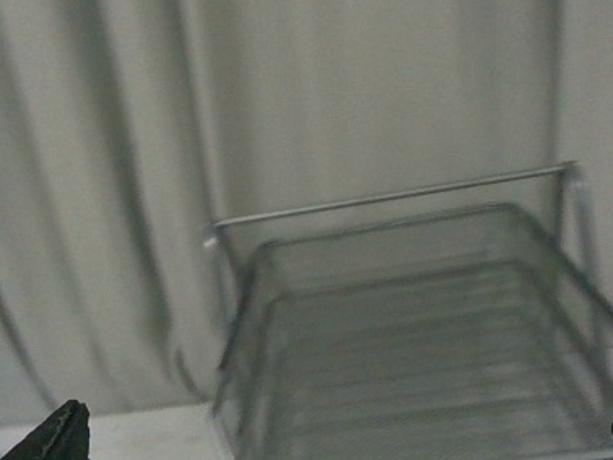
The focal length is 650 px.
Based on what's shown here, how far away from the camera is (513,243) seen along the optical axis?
2.119 feet

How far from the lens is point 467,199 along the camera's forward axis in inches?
25.19

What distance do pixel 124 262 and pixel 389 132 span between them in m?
0.291

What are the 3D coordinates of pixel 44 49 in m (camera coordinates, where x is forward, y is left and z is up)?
(0.554, 0.226, 0.156)

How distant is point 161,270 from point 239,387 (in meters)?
0.226

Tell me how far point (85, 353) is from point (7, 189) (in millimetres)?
200

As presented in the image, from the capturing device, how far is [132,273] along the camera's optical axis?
65.4 cm

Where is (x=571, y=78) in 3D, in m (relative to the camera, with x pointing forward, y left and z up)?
(0.564, -0.224, 0.128)

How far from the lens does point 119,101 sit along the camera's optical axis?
58.5 centimetres

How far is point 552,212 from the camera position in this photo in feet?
2.070

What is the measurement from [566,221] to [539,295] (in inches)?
2.82

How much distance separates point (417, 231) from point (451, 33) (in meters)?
0.190

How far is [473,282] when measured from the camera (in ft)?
2.205

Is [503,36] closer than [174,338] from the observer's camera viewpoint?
Yes

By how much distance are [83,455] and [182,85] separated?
1.687 ft

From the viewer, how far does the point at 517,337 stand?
65.9cm

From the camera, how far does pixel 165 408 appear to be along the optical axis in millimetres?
735

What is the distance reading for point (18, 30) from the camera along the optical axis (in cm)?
54.7

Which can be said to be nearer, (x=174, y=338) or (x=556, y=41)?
(x=556, y=41)

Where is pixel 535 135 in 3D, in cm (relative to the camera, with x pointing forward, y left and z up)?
(61.3, -21.1, 8.7)
